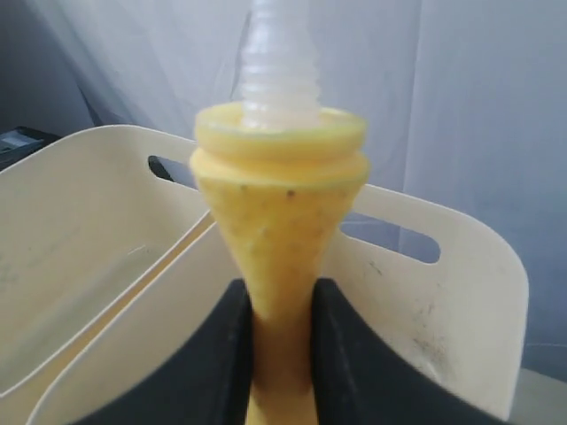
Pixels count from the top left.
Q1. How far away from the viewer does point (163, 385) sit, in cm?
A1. The camera is 7 cm from point (163, 385).

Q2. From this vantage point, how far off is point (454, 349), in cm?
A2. I'd say 31 cm.

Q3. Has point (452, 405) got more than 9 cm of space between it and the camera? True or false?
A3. False.

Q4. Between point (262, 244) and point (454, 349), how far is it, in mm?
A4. Straight line: 272 mm.

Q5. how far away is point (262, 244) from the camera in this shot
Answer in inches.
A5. Around 4 in.

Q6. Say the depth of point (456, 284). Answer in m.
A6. It's 0.29 m away.

